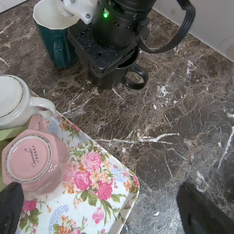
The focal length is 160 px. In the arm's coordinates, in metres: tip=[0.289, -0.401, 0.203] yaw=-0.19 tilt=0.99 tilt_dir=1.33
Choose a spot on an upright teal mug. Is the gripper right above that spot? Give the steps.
Upright teal mug: at (52, 33)
Spot straight below the gripper: (92, 195)
Offset right in the picture ≈ -0.075 m
Offset up in the picture ≈ 0.221 m
Picture right, in the arm's axes = (cos(yaw), sin(yaw)) = (cos(-0.19), sin(-0.19)) = (0.982, -0.189)
Picture up, in the arm's axes = (-sin(yaw), cos(yaw)) = (0.189, 0.982)
Move = offset right · picture right + offset up · picture up = -0.075 · (0.982, -0.189) + 0.221 · (0.189, 0.982) = (-0.032, 0.231) m
Target = tip + move = (0.289, -0.401) + (-0.032, 0.231) = (0.257, -0.170) m
Distance to move = √((-0.032)² + 0.231²) = 0.233 m
Lined up (within 0.02 m)? 0.233 ≥ 0.02, so no
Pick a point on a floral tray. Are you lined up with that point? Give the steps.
Floral tray: at (96, 205)
Spot straight below the gripper: (92, 195)
Offset right in the picture ≈ 0.005 m
Offset up in the picture ≈ -0.012 m
Picture right, in the arm's axes = (cos(yaw), sin(yaw)) = (cos(-0.19), sin(-0.19)) = (0.982, -0.189)
Picture up, in the arm's axes = (-sin(yaw), cos(yaw)) = (0.189, 0.982)
Move = offset right · picture right + offset up · picture up = 0.005 · (0.982, -0.189) + (-0.012) · (0.189, 0.982) = (0.003, -0.013) m
Target = tip + move = (0.289, -0.401) + (0.003, -0.013) = (0.292, -0.414) m
Distance to move = √(0.003² + (-0.013)²) = 0.013 m
Lined up (within 0.02 m)? 0.013 < 0.02, so yes
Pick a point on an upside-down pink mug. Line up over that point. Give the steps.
Upside-down pink mug: at (32, 161)
Spot straight below the gripper: (92, 195)
Offset right in the picture ≈ -0.069 m
Offset up in the picture ≈ 0.030 m
Picture right, in the arm's axes = (cos(yaw), sin(yaw)) = (cos(-0.19), sin(-0.19)) = (0.982, -0.189)
Picture up, in the arm's axes = (-sin(yaw), cos(yaw)) = (0.189, 0.982)
Move = offset right · picture right + offset up · picture up = -0.069 · (0.982, -0.189) + 0.030 · (0.189, 0.982) = (-0.062, 0.043) m
Target = tip + move = (0.289, -0.401) + (-0.062, 0.043) = (0.227, -0.358) m
Distance to move = √((-0.062)² + 0.043²) = 0.075 m
Lined up already (within 0.02 m)? 0.075 ≥ 0.02, so no
